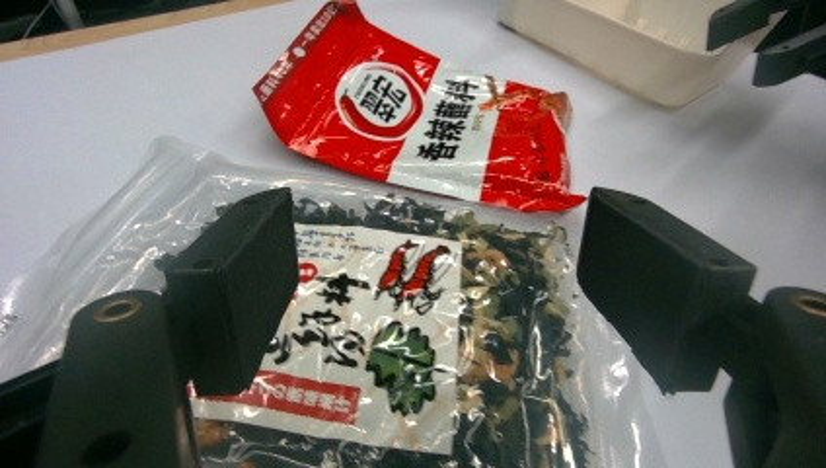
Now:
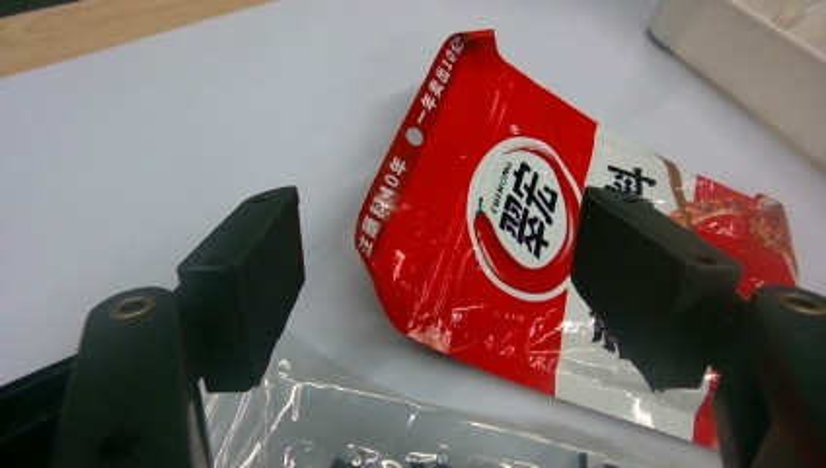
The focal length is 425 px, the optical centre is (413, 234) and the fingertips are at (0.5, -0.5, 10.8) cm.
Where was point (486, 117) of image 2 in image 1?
[353, 49]
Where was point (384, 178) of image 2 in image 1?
[277, 69]
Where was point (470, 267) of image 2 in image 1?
[334, 119]
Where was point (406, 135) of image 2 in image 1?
[293, 50]
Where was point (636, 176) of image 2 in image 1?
[464, 84]
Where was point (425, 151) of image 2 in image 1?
[307, 60]
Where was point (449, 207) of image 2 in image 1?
[322, 90]
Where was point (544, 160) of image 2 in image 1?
[397, 76]
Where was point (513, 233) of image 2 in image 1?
[369, 109]
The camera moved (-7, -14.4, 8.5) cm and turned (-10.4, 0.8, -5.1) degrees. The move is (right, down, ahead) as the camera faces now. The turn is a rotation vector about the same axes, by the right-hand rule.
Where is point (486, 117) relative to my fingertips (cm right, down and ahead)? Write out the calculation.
Same point in image 1: (353, 49)
Lens distortion: small
With the camera's turn undone = (353, 49) rotated by (10.4, -0.8, 5.1) degrees = (362, -58)
Shift in y = -58 - 117 = -175 px
Pixels from centre = -58 - 234 = -292 px
Depth = (focal length × move down - pixels from centre × move ahead) / shift = (425 × (-14.4) - (-292) × 8.5) / (-175) = (-6120 - (-2482)) / (-175) = -3638 / (-175) = 20.8 cm
Right of the camera = (x - centre x) × depth / focal length = (486 - 413) × 20.8 / 425 = 3.6 cm
Down from the camera = (y - centre y) × depth / focal length = (117 - 234) × 20.8 / 425 = -5.7 cm
From the fingertips = (right, down, depth) - fingertips = (3.6, -5.7, 20.8) - (0.5, -0.5, 10.8) = (3.1, -5.2, 10.0) cm
Between the fingers? no
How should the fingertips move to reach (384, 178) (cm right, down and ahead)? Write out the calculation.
Same point in image 1: (277, 69)
Lens distortion: small
With the camera's turn undone = (277, 69) rotated by (10.4, -0.8, 5.1) degrees = (277, -42)
Shift in y = -42 - 178 = -220 px
Pixels from centre = -42 - 234 = -276 px
Depth = (focal length × move down - pixels from centre × move ahead) / shift = (425 × (-14.4) - (-276) × 8.5) / (-220) = (-6120 - (-2346)) / (-220) = -3774 / (-220) = 17.2 cm
Right of the camera = (x - centre x) × depth / focal length = (384 - 413) × 17.2 / 425 = -1.2 cm
Down from the camera = (y - centre y) × depth / focal length = (178 - 234) × 17.2 / 425 = -2.3 cm
From the fingertips = (right, down, depth) - fingertips = (-1.2, -2.3, 17.2) - (0.5, -0.5, 10.8) = (-1.7, -1.8, 6.4) cm
Between the fingers? no
